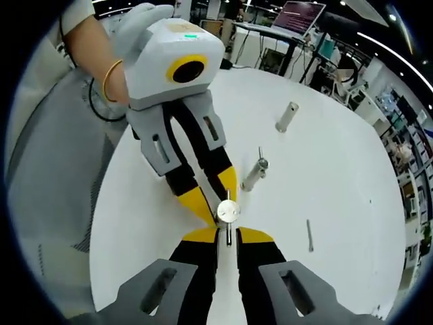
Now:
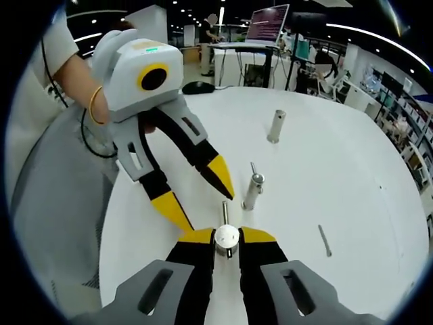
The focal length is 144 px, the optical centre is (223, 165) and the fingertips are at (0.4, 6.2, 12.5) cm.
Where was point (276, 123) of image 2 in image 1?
[287, 114]
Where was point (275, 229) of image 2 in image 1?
[267, 216]
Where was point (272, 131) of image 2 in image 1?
[283, 120]
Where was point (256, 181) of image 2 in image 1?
[262, 166]
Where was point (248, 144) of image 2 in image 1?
[257, 128]
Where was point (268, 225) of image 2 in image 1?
[263, 210]
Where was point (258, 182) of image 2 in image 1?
[263, 167]
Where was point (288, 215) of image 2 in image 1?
[282, 204]
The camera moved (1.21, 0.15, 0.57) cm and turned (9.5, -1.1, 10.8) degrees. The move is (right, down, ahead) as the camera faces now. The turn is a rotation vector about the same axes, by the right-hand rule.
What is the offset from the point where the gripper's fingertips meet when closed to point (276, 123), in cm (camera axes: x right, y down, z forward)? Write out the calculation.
Same point in image 1: (287, 114)
Lens distortion: too large to triangulate
Estimated depth ≈ 23.7 cm
Right of the camera ≈ 9.4 cm
Down from the camera ≈ -7.5 cm
Offset = (right, down, depth) − fingertips = (9.4, -7.5, 23.7) − (0.4, 6.2, 12.5) = (9.0, -13.7, 11.2) cm
Between the fingers? no
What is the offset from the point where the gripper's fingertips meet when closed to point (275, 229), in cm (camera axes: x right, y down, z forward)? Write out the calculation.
Same point in image 1: (267, 216)
Lens distortion: too large to triangulate
Estimated depth ≈ 16.1 cm
Right of the camera ≈ 6.6 cm
Down from the camera ≈ 8.1 cm
Offset = (right, down, depth) − fingertips = (6.6, 8.1, 16.1) − (0.4, 6.2, 12.5) = (6.2, 1.9, 3.6) cm
Between the fingers? no
